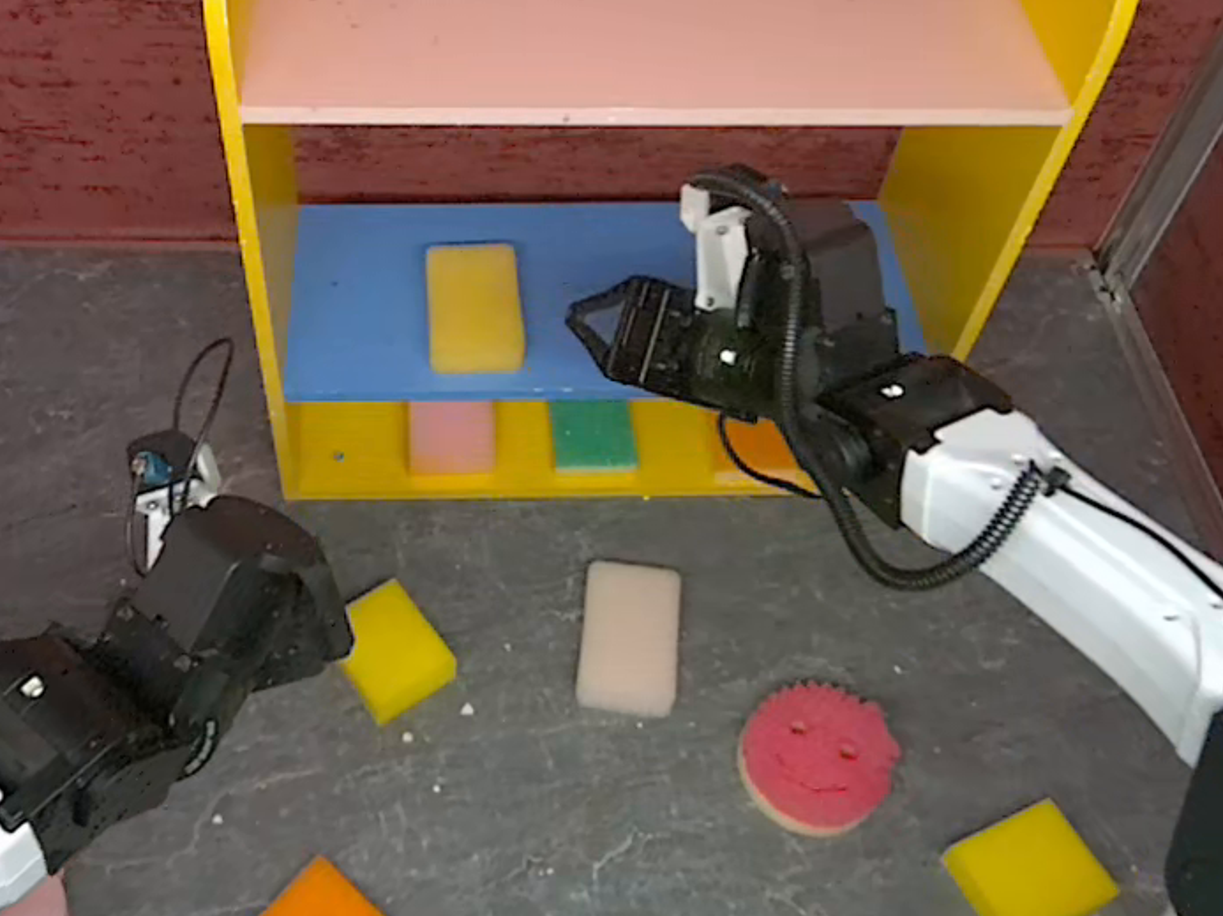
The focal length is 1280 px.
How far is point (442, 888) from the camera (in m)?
0.858
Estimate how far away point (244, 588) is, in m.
0.559
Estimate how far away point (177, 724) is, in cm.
54.8
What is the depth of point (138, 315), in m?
1.195
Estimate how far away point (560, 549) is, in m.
1.031
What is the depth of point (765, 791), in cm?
88.2
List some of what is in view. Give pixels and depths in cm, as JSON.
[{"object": "long yellow sponge", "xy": [472, 288], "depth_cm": 98.8}, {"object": "green sponge", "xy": [585, 436], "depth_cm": 106.3}, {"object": "beige white sponge", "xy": [627, 660], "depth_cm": 94.2}, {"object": "round pink smiley sponge", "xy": [816, 758], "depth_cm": 88.3}, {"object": "yellow sponge", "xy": [1031, 872], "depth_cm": 85.5}]
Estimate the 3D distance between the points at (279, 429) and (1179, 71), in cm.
83.9
